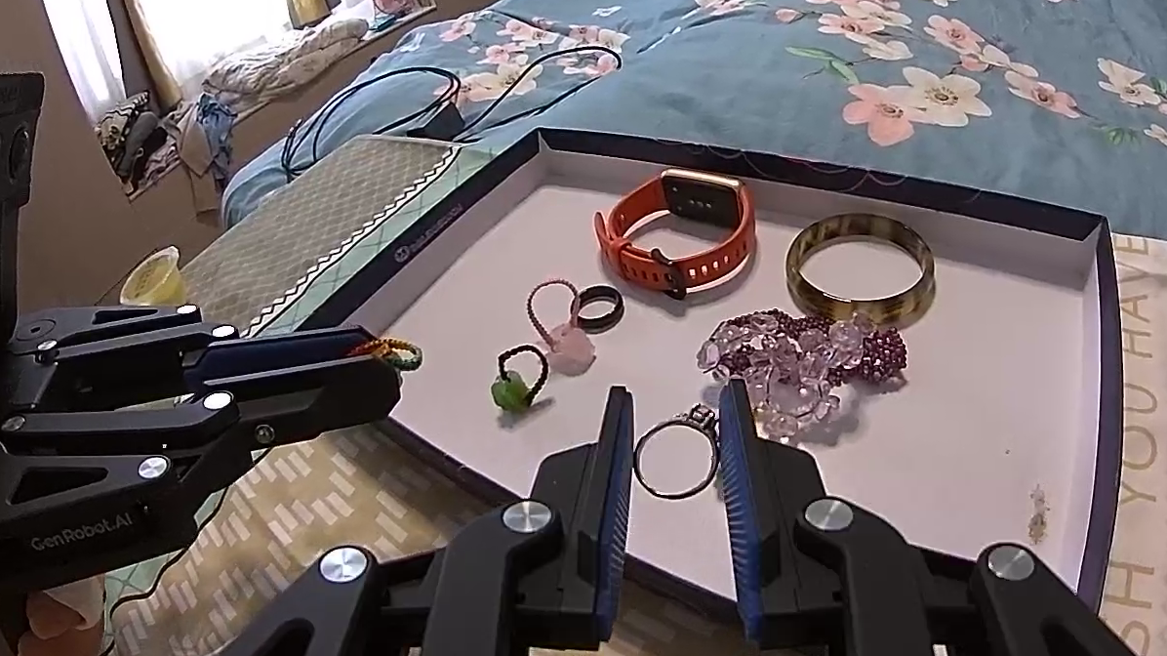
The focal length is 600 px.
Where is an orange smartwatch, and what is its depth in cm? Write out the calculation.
Pixel: (693, 195)
Edges: (610, 266), (749, 197)
Apparent size = √((749 − 610)² + (266 − 197)²) = 155 px
True size ≈ 6.8 cm
Distance from the camera = focal length × true size ÷ apparent size = 600 × 6.8 ÷ 155 = 26.3 cm
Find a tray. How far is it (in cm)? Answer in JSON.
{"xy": [1001, 425], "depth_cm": 17.5}
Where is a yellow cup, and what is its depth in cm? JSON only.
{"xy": [156, 283], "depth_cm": 28.9}
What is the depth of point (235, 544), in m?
0.174
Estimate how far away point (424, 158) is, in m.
0.409
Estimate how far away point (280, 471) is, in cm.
20.3
